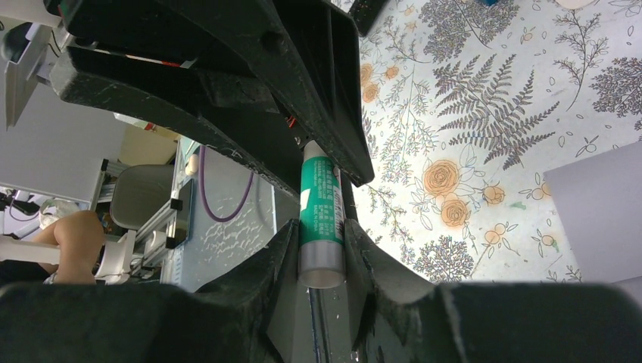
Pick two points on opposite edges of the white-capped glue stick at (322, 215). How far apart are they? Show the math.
Physical span ≈ 1.9 cm
Edge pixels: (300, 215), (344, 215)
Span in the image = 344 - 300 = 44 px
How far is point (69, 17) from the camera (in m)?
0.103
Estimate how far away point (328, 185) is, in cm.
15.0
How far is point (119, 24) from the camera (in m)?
0.111
